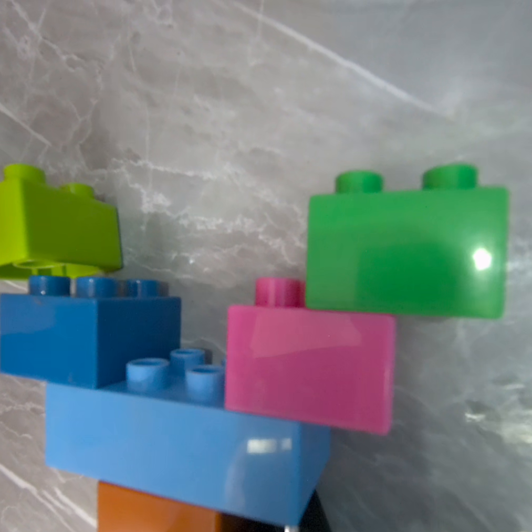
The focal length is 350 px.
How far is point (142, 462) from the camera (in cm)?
7.6
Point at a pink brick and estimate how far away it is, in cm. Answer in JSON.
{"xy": [308, 362], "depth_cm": 6.4}
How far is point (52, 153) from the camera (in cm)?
12.5
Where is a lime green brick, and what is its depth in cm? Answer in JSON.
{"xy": [21, 228], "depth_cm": 8.9}
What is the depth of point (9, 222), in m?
0.090
